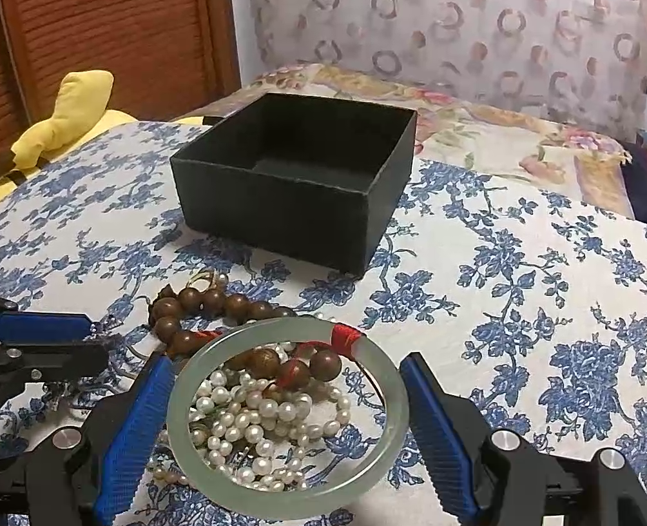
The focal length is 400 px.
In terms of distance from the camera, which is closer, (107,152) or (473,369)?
(473,369)

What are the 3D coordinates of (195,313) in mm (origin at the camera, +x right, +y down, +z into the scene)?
(-68, 27, 204)

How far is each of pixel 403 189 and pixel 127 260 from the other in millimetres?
203

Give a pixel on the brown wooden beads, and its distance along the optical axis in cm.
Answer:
(218,305), 20.1 cm

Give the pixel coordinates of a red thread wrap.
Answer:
(343, 333)

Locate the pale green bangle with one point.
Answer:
(185, 431)

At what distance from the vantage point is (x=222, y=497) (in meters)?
0.084

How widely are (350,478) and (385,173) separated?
0.161 m

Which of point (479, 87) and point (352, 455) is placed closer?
point (352, 455)

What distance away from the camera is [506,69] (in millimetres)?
1676

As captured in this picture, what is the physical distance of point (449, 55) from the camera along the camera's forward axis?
175.6cm

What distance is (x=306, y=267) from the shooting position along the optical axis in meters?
0.235

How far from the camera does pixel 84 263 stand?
9.51 inches

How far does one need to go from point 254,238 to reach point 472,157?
0.874 metres

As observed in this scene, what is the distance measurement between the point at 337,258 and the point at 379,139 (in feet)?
0.395

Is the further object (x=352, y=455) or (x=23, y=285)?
(x=23, y=285)

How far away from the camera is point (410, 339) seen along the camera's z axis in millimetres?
194

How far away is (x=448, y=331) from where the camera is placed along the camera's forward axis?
0.647 feet

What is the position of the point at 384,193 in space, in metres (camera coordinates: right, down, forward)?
(0.035, -0.039, 0.222)

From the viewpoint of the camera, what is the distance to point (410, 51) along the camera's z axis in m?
1.821
